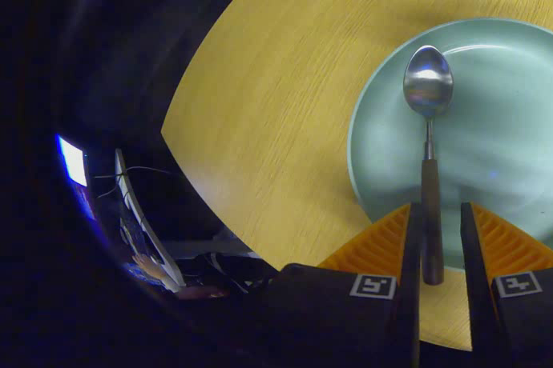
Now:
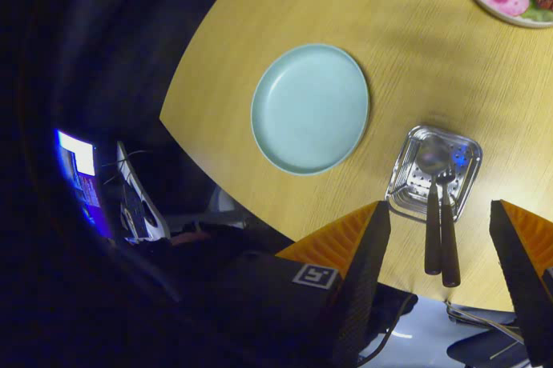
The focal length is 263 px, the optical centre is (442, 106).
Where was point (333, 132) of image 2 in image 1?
out of view
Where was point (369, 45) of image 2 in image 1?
out of view
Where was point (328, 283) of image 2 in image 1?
on the gripper
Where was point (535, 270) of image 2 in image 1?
on the gripper
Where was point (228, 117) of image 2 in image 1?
[279, 152]
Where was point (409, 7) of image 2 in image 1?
out of view
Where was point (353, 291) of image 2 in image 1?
on the gripper
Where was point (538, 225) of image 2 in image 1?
on the gripper
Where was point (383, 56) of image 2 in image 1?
out of view
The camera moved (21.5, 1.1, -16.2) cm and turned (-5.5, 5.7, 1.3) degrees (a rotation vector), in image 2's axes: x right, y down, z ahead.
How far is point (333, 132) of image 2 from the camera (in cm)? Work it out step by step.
Same point in image 1: out of view, so can't triangulate
Depth ≈ 34.1 cm
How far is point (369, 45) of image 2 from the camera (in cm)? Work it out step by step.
Same point in image 1: out of view, so can't triangulate
Depth ≈ 37.5 cm
